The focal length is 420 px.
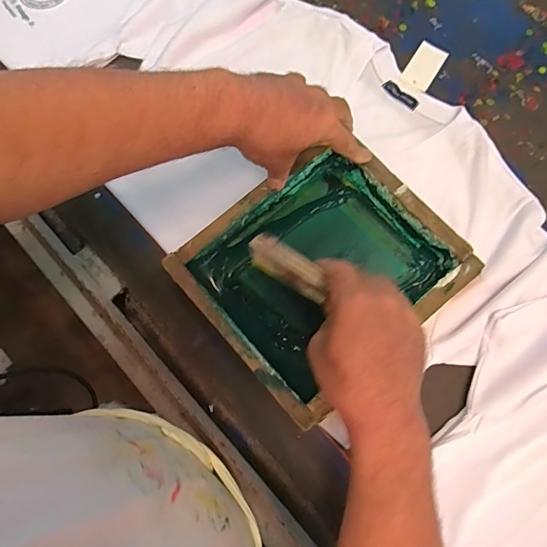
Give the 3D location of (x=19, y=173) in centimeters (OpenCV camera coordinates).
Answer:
(-16.2, -6.3, 27.7)

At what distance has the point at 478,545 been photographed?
1.330ft

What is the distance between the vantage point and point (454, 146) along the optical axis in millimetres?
513

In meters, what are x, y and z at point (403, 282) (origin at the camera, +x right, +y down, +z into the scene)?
(0.152, 0.011, 0.484)

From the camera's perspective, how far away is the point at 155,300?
511mm

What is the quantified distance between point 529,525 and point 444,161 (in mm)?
409

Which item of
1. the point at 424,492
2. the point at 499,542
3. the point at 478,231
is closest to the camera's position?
the point at 424,492

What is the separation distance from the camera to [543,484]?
1.358 feet

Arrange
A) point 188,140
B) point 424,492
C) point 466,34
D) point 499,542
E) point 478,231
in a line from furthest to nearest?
point 466,34, point 478,231, point 499,542, point 188,140, point 424,492

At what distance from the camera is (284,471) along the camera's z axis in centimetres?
46.6

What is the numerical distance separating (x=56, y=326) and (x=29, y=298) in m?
0.152

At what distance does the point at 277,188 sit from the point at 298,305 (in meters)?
0.138

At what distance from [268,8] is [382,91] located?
0.635 ft

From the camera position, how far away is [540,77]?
1.797 feet

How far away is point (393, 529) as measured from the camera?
0.271 metres

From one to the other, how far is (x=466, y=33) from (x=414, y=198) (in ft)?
0.912

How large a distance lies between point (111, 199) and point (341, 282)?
1.119ft

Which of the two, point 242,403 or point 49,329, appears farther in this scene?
point 49,329

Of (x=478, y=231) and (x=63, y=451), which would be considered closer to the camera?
(x=63, y=451)

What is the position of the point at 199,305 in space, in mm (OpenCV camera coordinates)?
(-79, 34, 456)

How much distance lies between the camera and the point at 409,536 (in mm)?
271

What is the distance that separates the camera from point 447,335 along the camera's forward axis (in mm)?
461

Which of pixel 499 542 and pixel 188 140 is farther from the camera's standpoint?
pixel 499 542
